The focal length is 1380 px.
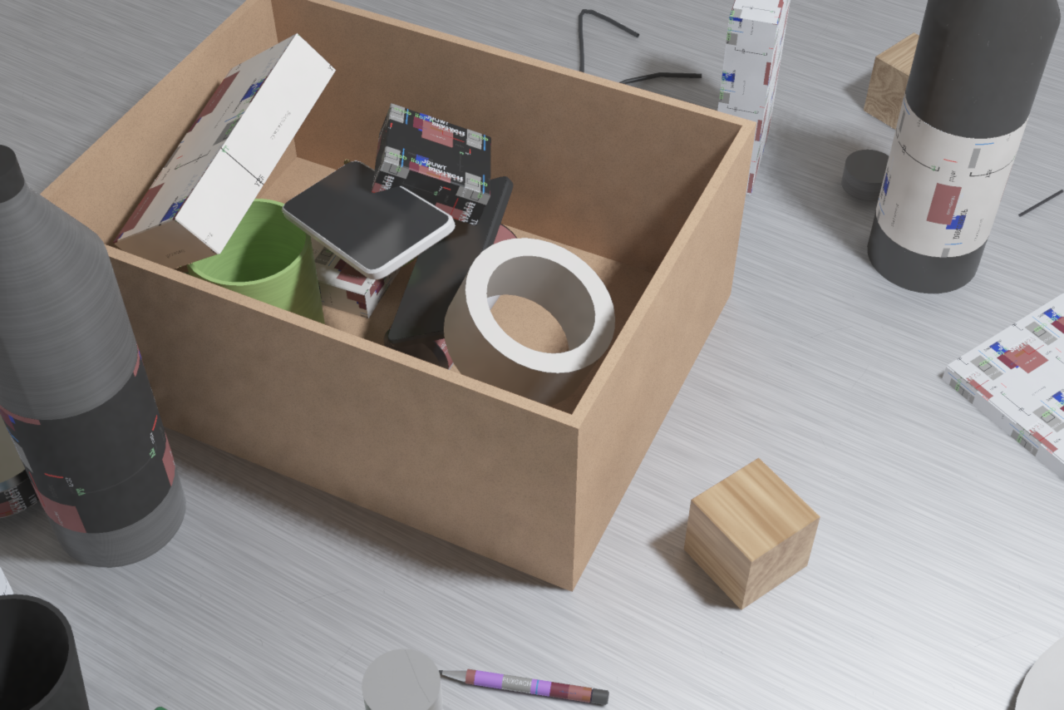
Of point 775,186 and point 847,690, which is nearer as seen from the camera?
point 847,690

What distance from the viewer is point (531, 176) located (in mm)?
1080

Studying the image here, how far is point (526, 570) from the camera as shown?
0.910m

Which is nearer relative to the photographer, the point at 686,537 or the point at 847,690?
the point at 847,690

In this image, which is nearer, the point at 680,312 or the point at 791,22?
the point at 680,312

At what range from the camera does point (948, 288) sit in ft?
3.548

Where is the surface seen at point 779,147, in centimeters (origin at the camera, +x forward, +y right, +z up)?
(120.1, 21.5, 18.0)

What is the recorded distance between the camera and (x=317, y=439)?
0.913 m

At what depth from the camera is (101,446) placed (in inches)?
32.67

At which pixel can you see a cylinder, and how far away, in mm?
(864,174), 1147 mm

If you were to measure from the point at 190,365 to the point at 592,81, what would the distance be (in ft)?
1.126

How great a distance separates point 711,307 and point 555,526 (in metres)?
0.252

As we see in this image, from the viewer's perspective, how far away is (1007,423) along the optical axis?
0.986 metres

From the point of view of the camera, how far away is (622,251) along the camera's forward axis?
3.586ft

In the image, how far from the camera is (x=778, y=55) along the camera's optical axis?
3.672 feet

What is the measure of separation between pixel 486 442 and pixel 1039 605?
37.8 centimetres

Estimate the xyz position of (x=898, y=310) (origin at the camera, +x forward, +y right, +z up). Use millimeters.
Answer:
(1071, 283, 34)

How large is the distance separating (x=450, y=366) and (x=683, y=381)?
173 mm
